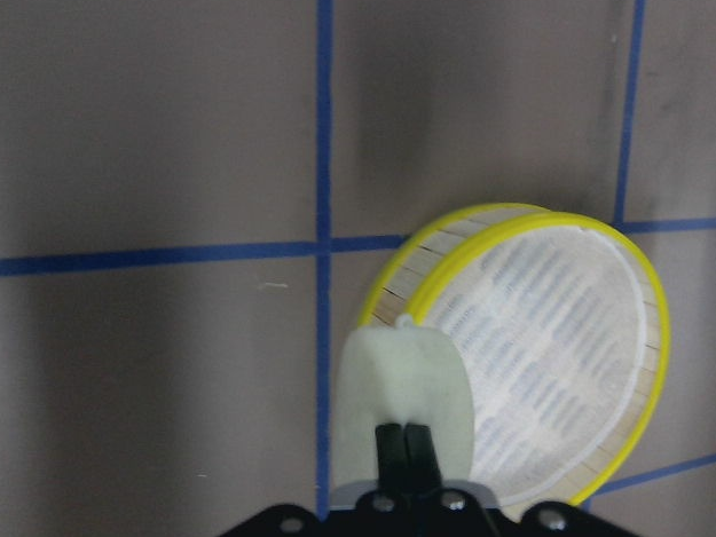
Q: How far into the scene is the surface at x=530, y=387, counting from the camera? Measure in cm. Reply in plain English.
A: The image puts the surface at x=530, y=387 at a depth of 38.3 centimeters.
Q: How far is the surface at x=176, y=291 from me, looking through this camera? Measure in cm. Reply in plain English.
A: Along the camera's viewing axis, the surface at x=176, y=291 is 31.9 centimeters out.
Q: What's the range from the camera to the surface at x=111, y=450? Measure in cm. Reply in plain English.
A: The surface at x=111, y=450 lies at roughly 32.5 centimeters from the camera.
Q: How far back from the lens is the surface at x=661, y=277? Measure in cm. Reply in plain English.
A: The surface at x=661, y=277 appears at a camera distance of 45.2 centimeters.
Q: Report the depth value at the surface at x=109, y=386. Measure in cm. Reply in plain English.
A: The surface at x=109, y=386 has a depth from the camera of 31.7 centimeters.
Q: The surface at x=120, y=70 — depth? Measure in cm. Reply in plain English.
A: In this image, the depth of the surface at x=120, y=70 is roughly 28.6 centimeters.
